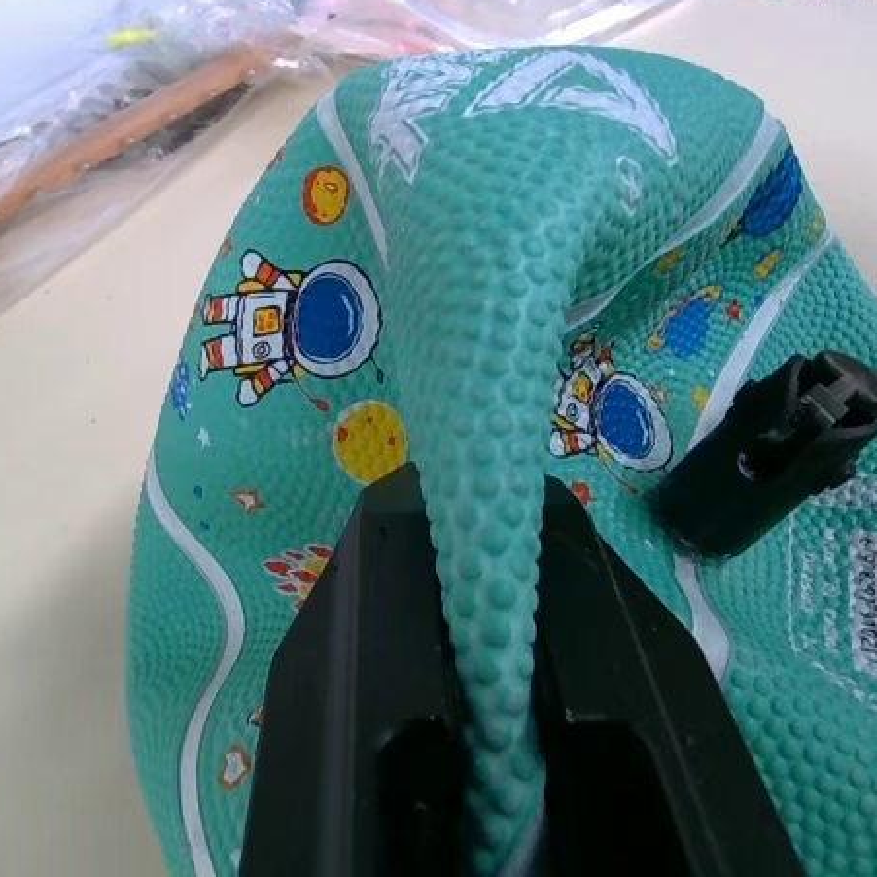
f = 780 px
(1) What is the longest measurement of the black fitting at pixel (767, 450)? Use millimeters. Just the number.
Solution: 38
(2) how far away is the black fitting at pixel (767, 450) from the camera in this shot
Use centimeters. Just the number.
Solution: 11.3
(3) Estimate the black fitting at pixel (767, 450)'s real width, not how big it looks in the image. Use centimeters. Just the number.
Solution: 1.8
